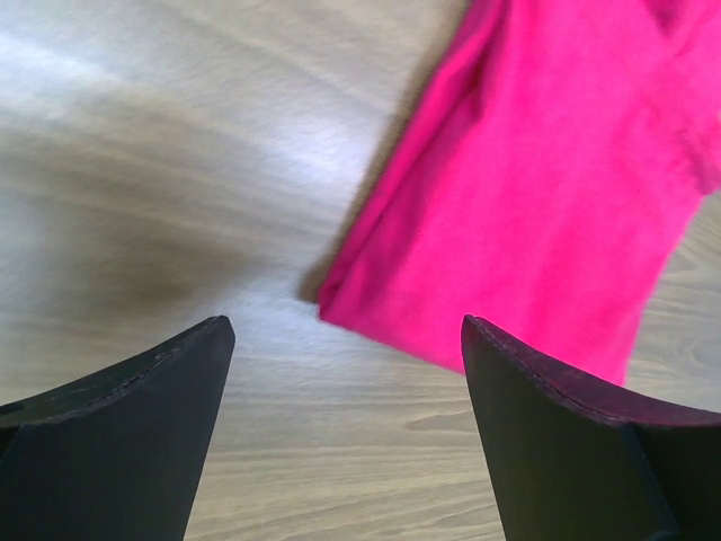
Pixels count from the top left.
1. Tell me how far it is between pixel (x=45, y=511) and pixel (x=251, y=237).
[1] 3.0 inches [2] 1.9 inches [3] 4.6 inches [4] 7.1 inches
3
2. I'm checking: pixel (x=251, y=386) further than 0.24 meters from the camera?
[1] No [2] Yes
1
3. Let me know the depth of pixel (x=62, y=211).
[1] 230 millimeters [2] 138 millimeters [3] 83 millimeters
2
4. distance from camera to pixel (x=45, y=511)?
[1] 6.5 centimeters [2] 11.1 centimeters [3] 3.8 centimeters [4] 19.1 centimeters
1
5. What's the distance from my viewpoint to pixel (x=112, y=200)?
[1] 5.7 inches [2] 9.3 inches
1
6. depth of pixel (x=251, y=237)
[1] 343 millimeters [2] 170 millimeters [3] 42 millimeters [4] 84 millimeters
2
